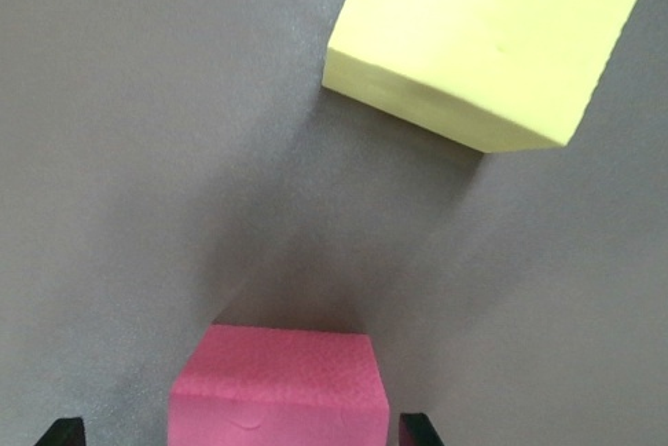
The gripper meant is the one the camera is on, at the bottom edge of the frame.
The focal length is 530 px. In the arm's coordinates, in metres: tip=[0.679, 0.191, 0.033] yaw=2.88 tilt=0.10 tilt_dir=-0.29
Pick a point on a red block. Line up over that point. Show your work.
Red block: pixel (276, 442)
Where the gripper would land: (243, 424)
Error right in the picture ≈ 0.012 m
Error up in the picture ≈ 0.005 m (measured in the arm's xy plane; from this camera angle, the point appears below the landing spot)
Picture right, in the arm's axes = (cos(yaw), sin(yaw)) = (cos(2.88), sin(2.88)) = (-0.966, 0.259)
Picture up, in the arm's axes = (-sin(yaw), cos(yaw)) = (-0.259, -0.966)
Move = error right × picture right + error up × picture up = 0.012 × (-0.966, 0.259) + 0.005 × (-0.259, -0.966) = (-0.013, -0.002) m
New position = tip + move = (0.679, 0.191) + (-0.013, -0.002) = (0.666, 0.189) m
Distance to move = √((-0.013)² + (-0.002)²) = 0.013 m
Lined up before the move (within 0.02 m)? 0.013 < 0.02, so yes
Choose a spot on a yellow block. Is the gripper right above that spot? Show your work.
Yellow block: pixel (510, 8)
Where the gripper would land: (243, 424)
Error right in the picture ≈ 0.068 m
Error up in the picture ≈ 0.113 m
Picture right, in the arm's axes = (cos(yaw), sin(yaw)) = (cos(2.88), sin(2.88)) = (-0.966, 0.259)
Picture up, in the arm's axes = (-sin(yaw), cos(yaw)) = (-0.259, -0.966)
Move = error right × picture right + error up × picture up = 0.068 × (-0.966, 0.259) + 0.113 × (-0.259, -0.966) = (-0.095, -0.092) m
New position = tip + move = (0.679, 0.191) + (-0.095, -0.092) = (0.584, 0.099) m
Distance to move = √((-0.095)² + (-0.092)²) = 0.132 m
Lined up (within 0.02 m)? 0.132 ≥ 0.02, so no
